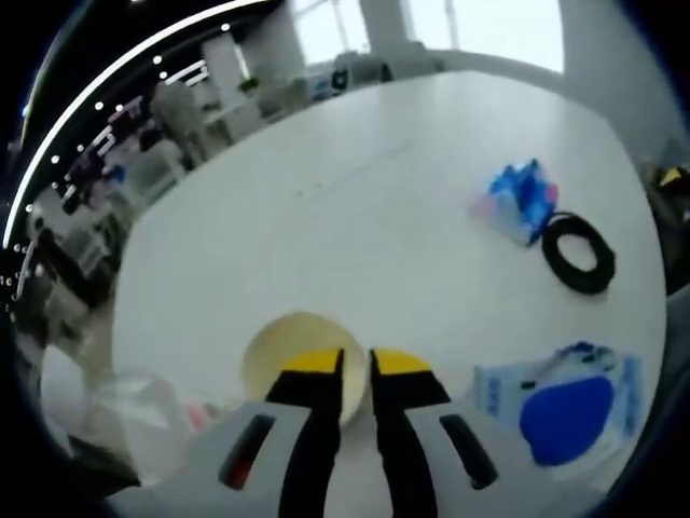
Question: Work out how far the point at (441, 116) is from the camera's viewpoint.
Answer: 477 millimeters

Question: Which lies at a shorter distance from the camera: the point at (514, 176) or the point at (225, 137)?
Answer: the point at (514, 176)

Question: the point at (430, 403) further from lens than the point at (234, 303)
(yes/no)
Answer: no

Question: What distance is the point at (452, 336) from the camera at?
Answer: 163 millimeters

